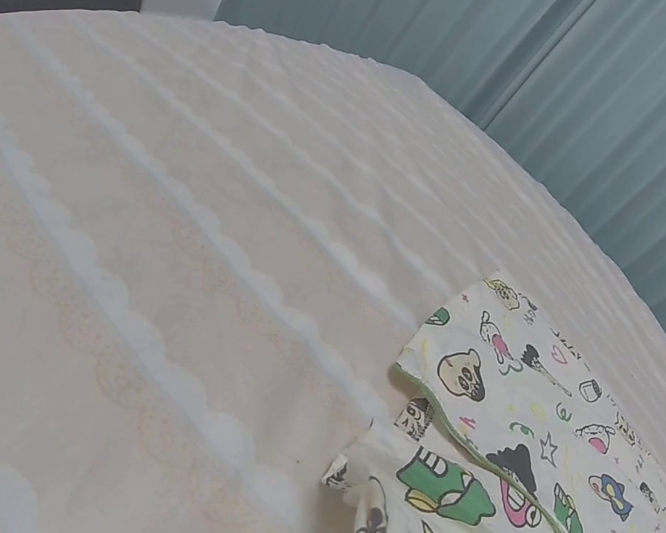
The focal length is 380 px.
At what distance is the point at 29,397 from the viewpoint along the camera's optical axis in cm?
10.9

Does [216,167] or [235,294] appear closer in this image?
[235,294]

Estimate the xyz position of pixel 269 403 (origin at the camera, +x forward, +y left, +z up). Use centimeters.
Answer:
(15.7, 2.9, -5.9)

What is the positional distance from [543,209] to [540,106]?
70.9 centimetres

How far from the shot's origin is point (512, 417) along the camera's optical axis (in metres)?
0.235

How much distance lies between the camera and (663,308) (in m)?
1.244

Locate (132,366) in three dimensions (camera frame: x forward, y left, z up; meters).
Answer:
(0.139, 0.081, -0.037)

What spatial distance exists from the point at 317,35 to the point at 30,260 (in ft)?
5.920

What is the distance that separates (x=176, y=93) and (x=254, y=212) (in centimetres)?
17.9

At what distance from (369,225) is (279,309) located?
146 millimetres

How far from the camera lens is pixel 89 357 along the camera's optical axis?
132 mm

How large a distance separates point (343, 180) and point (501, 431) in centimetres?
25.7

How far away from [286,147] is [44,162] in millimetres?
206

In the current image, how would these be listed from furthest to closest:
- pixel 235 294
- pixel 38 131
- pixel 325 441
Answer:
pixel 38 131
pixel 235 294
pixel 325 441

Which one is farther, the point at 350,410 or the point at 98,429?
the point at 350,410

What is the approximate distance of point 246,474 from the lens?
127 mm

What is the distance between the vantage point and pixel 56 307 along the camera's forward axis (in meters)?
0.140

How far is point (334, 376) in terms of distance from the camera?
0.616ft

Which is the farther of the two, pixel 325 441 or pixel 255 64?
pixel 255 64

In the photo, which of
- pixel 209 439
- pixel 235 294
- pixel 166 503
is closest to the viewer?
pixel 166 503

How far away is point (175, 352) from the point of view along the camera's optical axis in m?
0.153

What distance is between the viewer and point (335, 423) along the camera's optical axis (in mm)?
165

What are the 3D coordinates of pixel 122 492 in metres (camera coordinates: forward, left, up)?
(0.102, 0.073, -0.072)
